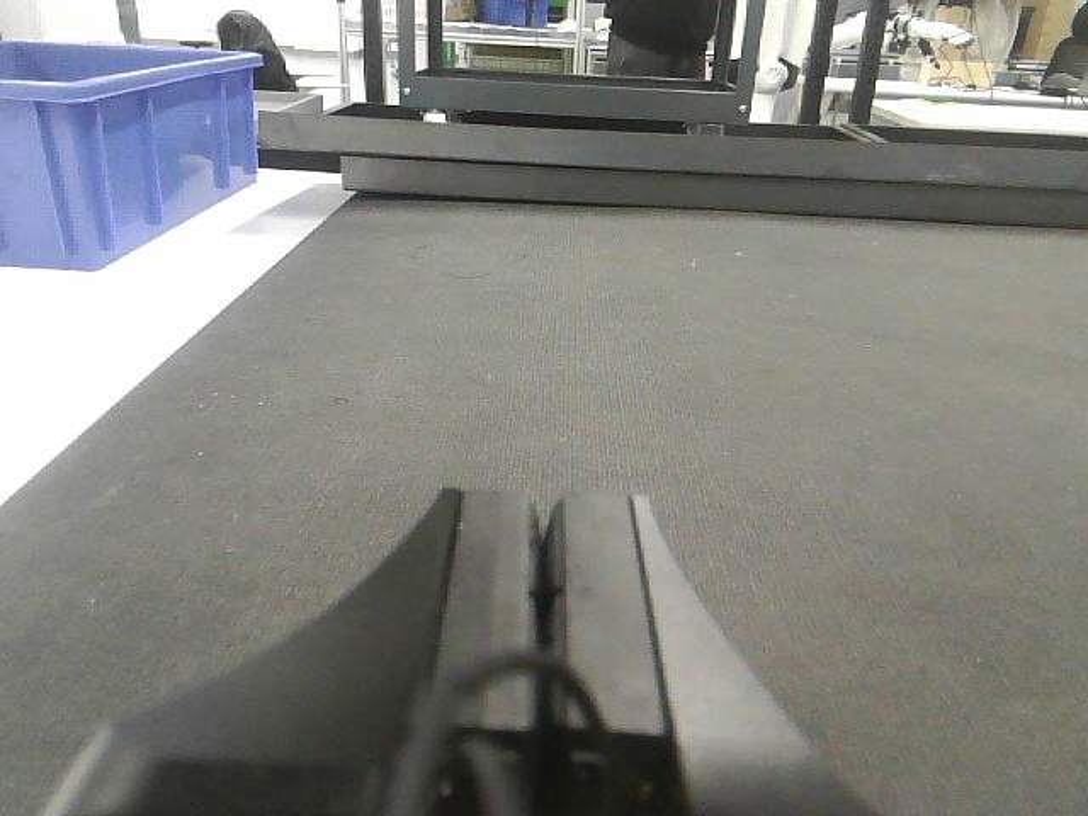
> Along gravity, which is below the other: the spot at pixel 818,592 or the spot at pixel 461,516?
The spot at pixel 818,592 is lower.
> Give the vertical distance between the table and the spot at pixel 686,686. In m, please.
Its height is 0.158 meters.
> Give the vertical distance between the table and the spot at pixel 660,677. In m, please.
It's 0.157 meters up.
